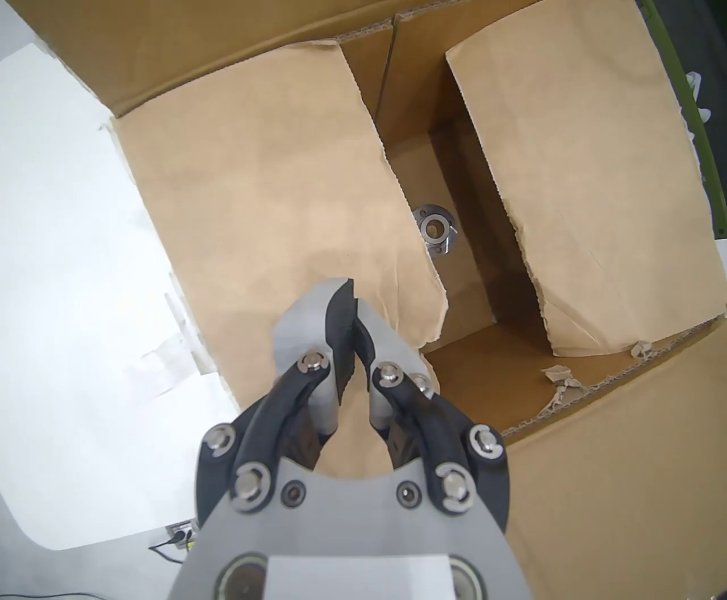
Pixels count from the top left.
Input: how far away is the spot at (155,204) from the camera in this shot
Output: Approx. 12.4 centimeters.
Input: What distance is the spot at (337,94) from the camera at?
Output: Approx. 12.6 centimeters.
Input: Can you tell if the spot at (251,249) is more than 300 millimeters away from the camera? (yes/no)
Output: No.
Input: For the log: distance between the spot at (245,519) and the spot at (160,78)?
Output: Approx. 18.0 centimeters.
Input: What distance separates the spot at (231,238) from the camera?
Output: Approx. 12.6 centimeters.
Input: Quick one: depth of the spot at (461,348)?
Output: Approx. 27.7 centimeters.
